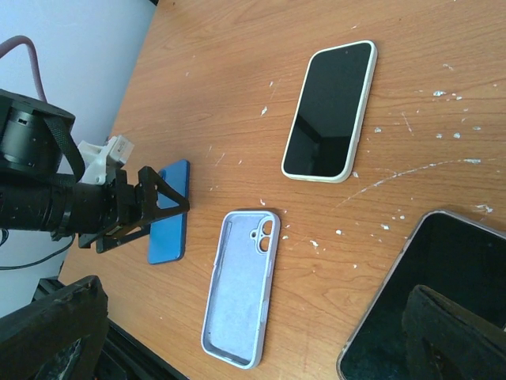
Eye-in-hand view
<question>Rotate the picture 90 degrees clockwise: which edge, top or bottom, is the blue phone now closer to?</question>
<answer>top</answer>
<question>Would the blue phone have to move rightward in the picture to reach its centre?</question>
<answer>yes</answer>
